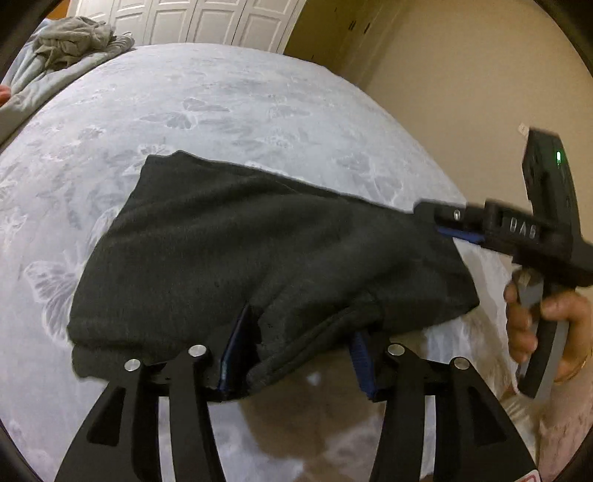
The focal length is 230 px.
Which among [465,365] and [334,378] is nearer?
[465,365]

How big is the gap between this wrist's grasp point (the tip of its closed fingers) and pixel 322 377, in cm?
6.8

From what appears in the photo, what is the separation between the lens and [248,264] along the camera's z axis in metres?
0.150

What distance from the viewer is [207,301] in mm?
130

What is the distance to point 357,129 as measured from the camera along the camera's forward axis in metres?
0.489

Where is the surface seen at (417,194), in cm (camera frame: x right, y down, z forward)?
(23.1, -10.6, 39.6)

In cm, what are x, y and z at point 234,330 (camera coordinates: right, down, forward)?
(-2.8, 3.5, 9.2)

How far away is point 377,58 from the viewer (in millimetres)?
1943

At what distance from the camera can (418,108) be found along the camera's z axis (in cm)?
165.6

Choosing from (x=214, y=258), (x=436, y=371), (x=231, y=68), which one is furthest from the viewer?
(x=231, y=68)

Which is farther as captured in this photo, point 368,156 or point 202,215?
point 368,156

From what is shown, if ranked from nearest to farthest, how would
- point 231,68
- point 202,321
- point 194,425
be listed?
point 194,425 → point 202,321 → point 231,68

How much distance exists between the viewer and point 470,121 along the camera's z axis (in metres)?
1.200

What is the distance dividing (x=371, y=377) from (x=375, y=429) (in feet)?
0.416

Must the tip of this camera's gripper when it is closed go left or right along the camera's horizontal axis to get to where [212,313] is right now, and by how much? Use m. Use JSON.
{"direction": "left", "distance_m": 0.052}

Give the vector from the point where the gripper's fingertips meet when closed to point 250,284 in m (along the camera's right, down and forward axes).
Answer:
(-0.031, -0.012, 0.013)

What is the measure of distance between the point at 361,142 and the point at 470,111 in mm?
1657

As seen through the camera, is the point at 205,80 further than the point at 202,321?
Yes

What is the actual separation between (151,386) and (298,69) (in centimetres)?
114.6

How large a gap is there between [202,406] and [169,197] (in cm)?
16.2

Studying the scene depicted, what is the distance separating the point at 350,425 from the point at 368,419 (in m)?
0.018

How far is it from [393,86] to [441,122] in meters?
0.790

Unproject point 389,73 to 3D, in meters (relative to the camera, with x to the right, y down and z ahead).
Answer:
(1.015, -1.972, 1.860)

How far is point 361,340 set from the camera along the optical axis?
8.8cm

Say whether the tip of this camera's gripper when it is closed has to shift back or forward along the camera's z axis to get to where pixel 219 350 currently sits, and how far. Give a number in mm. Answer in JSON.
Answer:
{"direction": "back", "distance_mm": 51}

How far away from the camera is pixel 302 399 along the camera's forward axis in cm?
13.7

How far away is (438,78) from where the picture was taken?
4.418 ft
